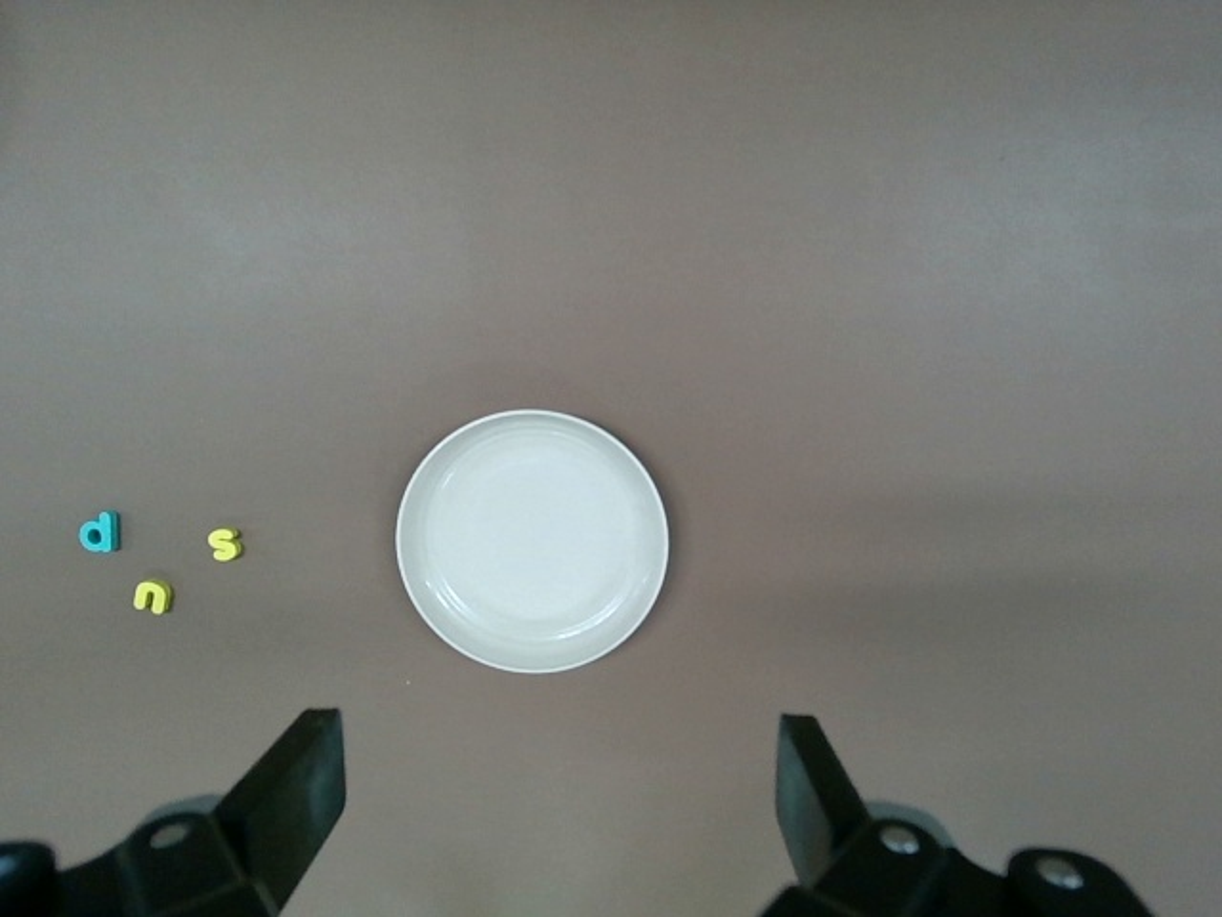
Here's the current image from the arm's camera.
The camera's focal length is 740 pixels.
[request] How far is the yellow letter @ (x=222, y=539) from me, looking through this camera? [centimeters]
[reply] 56.1 centimeters
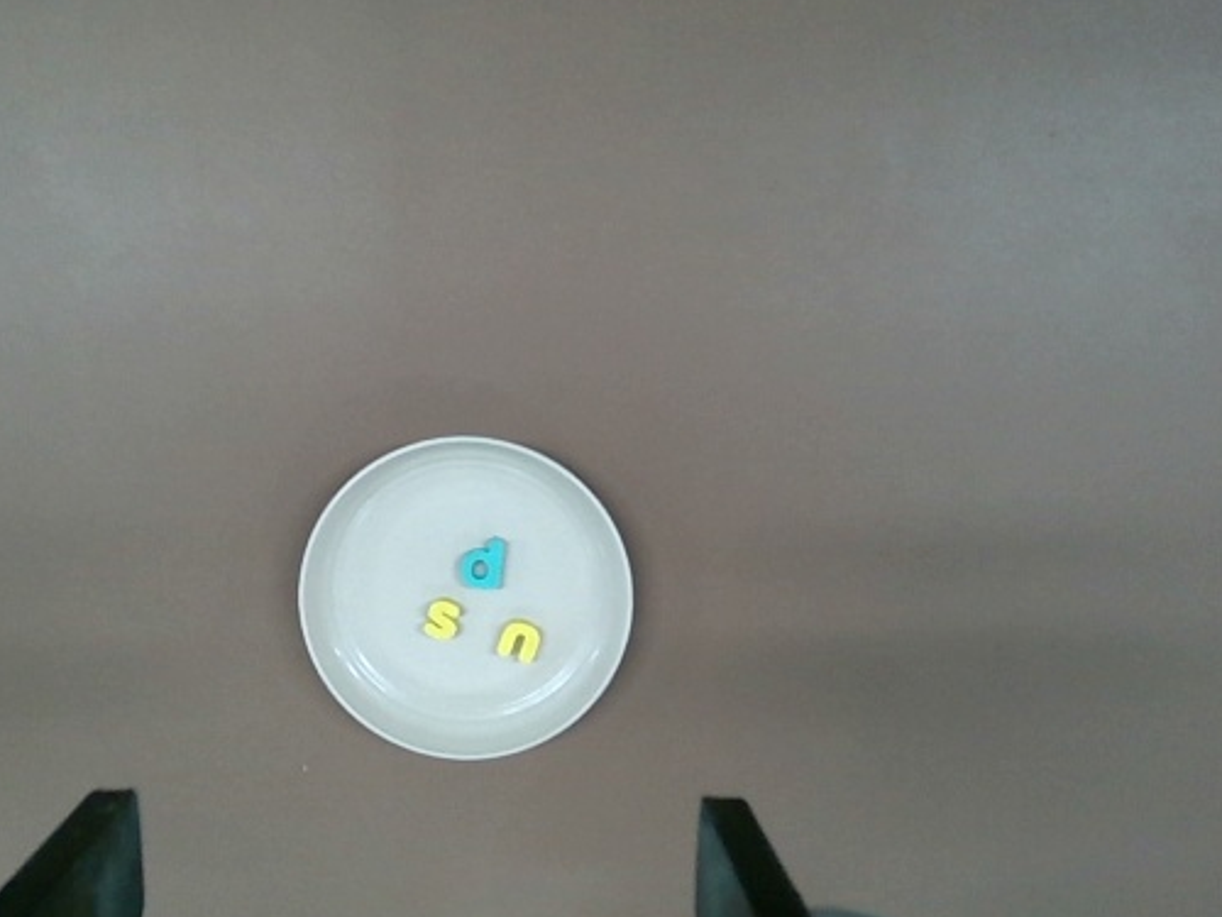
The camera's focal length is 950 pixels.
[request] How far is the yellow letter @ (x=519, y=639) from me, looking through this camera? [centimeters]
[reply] 57.9 centimeters
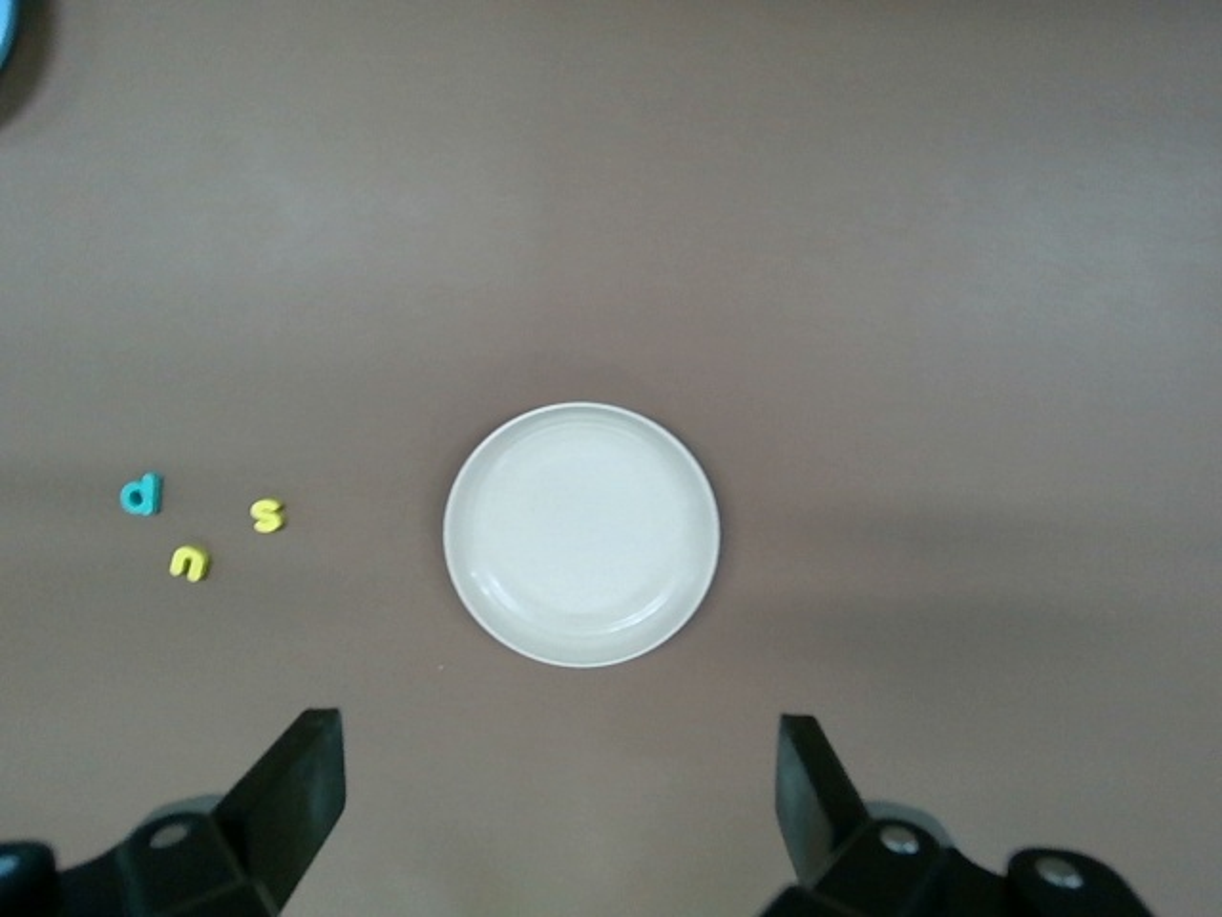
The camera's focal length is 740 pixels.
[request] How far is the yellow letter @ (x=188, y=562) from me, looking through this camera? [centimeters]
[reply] 56.3 centimeters
